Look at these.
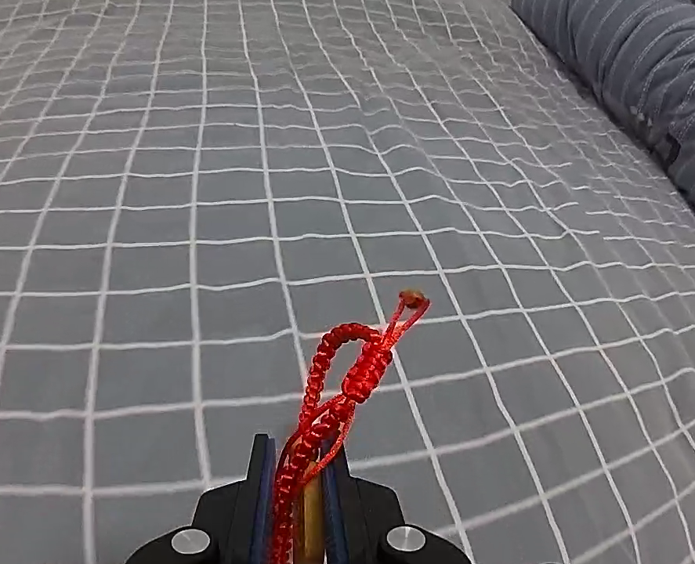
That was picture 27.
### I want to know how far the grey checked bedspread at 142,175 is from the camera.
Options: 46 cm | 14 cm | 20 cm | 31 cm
31 cm

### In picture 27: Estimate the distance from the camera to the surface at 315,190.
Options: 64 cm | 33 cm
33 cm

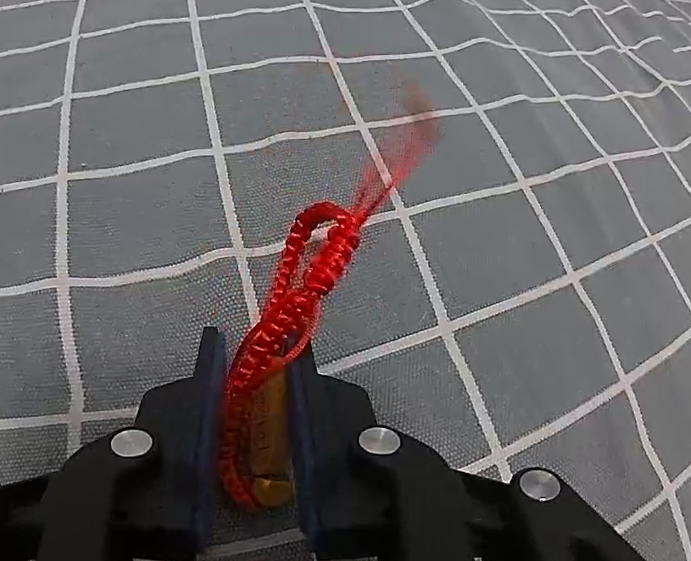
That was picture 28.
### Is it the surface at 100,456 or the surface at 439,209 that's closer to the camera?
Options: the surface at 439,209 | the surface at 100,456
the surface at 100,456

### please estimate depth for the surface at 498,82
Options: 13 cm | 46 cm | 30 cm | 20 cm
20 cm

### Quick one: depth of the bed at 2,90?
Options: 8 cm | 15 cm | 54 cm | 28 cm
15 cm

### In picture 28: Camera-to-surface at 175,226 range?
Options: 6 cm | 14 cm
14 cm

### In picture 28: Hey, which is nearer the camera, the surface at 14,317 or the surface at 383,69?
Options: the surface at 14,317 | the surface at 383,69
the surface at 14,317

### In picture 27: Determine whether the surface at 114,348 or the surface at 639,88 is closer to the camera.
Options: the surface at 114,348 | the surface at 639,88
the surface at 114,348

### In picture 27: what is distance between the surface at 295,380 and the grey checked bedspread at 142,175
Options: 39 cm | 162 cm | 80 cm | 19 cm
19 cm

